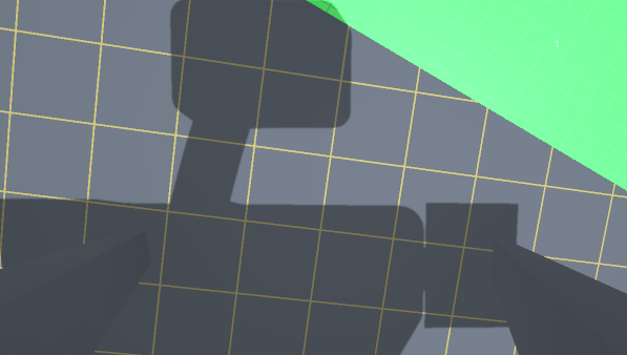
Please report the distance between the lens and the spot at pixel (311, 256). Tell me briefly.
13.5cm, roughly.
Please report the distance between the lens and the spot at pixel (621, 137). Tell me briefly.
12.3cm, roughly.
Please report the distance between the lens and the spot at pixel (97, 226). Tell me briefly.
13.8cm, roughly.
Please report the distance between the lens and the spot at pixel (462, 113). Tell me briefly.
12.5cm, roughly.
Please report the distance between the lens and the spot at pixel (456, 297). Tell me briefly.
13.5cm, roughly.
Please report the distance between the lens and the spot at pixel (511, 176). Tell me briefly.
12.7cm, roughly.
How distant is the spot at pixel (462, 113) from the spot at pixel (621, 137)? Answer in a sentence.
I get 6.1cm.
How far does the camera sit from the spot at pixel (97, 64)? Tell me briefly.
13.0cm or so.
